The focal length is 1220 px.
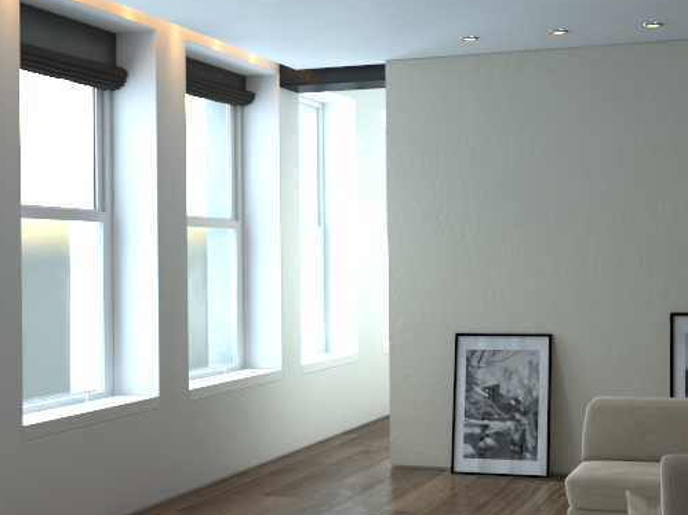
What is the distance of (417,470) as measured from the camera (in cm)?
882

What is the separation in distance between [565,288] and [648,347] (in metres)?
0.70

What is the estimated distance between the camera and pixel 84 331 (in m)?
7.57

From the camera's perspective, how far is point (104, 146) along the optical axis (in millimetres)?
7843

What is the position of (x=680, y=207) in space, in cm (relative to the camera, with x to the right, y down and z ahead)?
(229, -34, 827)

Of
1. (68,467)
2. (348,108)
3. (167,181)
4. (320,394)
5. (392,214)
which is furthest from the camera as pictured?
(348,108)

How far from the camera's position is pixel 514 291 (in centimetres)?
866

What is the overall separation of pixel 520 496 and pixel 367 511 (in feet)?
3.47

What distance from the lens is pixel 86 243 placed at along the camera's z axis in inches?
299

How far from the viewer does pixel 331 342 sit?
11355 mm

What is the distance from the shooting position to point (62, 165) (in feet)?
24.4

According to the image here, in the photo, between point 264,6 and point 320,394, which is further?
point 320,394

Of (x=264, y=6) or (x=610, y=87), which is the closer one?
(x=264, y=6)

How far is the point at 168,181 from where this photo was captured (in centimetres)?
790

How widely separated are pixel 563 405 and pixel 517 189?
1556 mm

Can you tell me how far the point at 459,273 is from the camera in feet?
28.9

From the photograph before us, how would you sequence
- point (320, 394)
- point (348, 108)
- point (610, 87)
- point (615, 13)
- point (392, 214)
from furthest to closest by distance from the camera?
point (348, 108) > point (320, 394) > point (392, 214) > point (610, 87) > point (615, 13)

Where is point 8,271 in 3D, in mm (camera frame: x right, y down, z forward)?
(-1716, 74, 6305)

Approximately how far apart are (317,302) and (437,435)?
8.80 feet

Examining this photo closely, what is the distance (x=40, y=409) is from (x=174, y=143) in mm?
1951

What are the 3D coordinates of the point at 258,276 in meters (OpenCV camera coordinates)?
(-0.67, 0.15, 9.67)

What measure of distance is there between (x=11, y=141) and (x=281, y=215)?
3519 mm

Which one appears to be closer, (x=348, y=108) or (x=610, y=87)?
(x=610, y=87)
